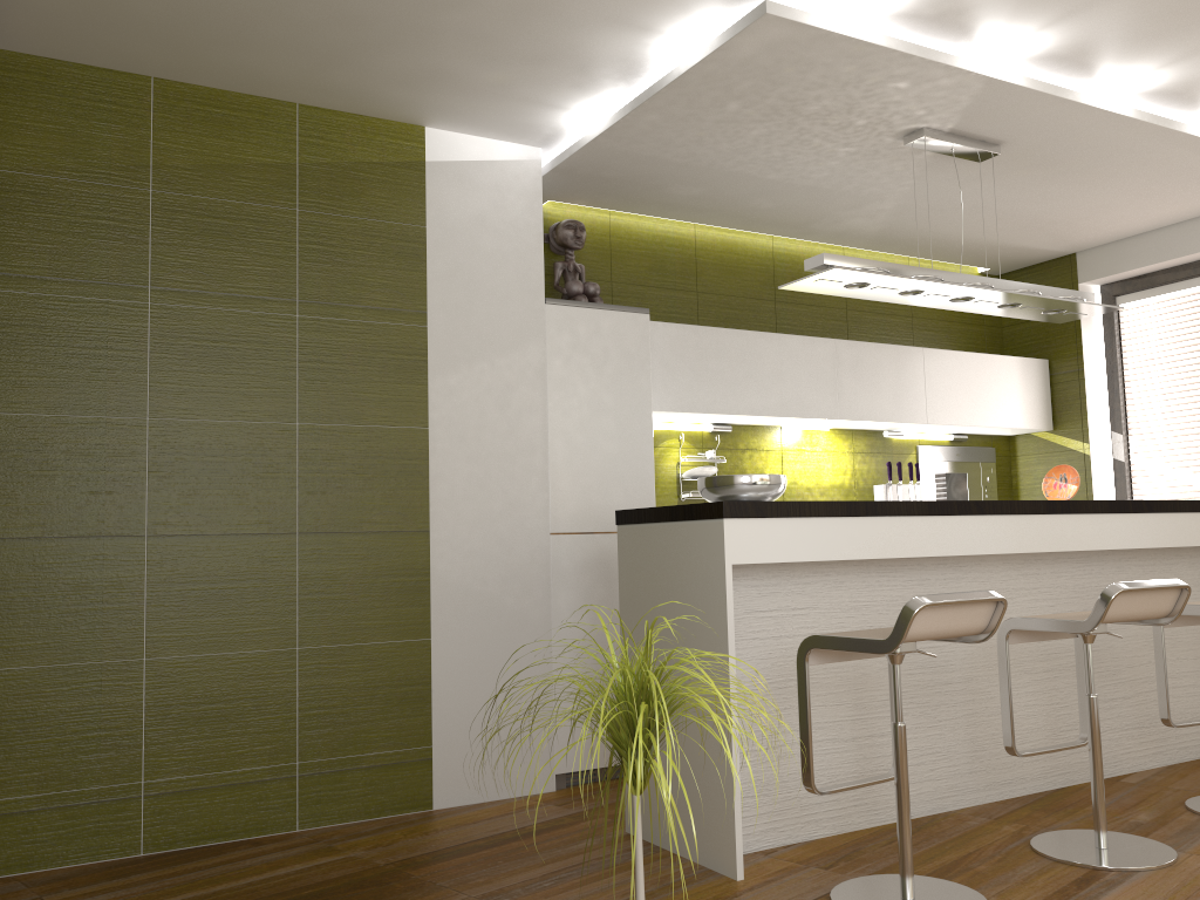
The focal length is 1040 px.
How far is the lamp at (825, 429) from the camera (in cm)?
575.5
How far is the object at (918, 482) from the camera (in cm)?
592.8
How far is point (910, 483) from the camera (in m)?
5.896
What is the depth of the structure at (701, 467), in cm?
533.0
